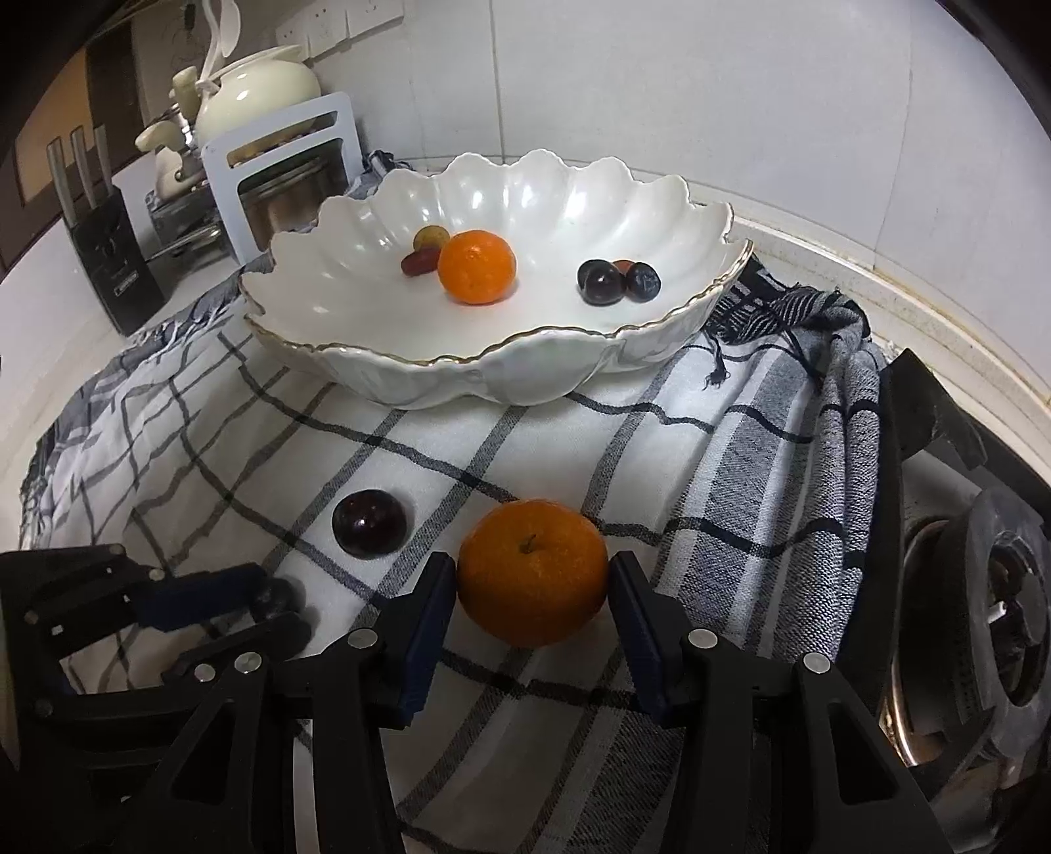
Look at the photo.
Dragging a cursor across the photo from the right edge to the left edge, which would it pass first, the dark fruit at (370, 526) or the orange at (534, 567)?
The orange.
A point further along the ray from the dark fruit at (370, 526) past the orange at (534, 567) lies on which side of the orange at (534, 567), left or right?
Right.
